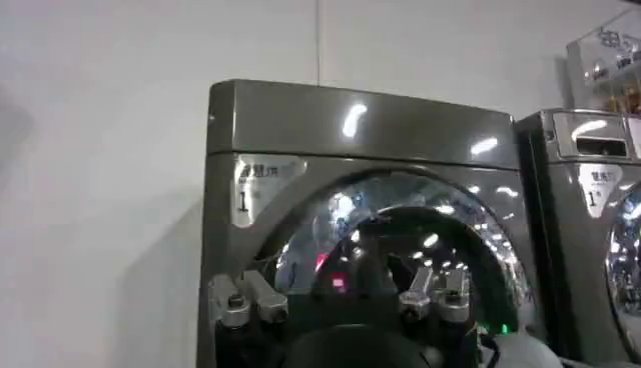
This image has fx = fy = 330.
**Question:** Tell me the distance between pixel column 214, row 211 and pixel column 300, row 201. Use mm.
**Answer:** That's roughly 141 mm.

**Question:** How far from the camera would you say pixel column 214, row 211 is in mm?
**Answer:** About 539 mm.

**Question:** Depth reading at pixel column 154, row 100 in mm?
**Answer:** Pixel column 154, row 100 sits about 1252 mm away.

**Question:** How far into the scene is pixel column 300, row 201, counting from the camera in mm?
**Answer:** Roughly 557 mm from the viewpoint.

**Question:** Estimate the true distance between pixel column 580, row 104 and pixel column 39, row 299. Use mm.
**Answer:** Estimated: 2795 mm.

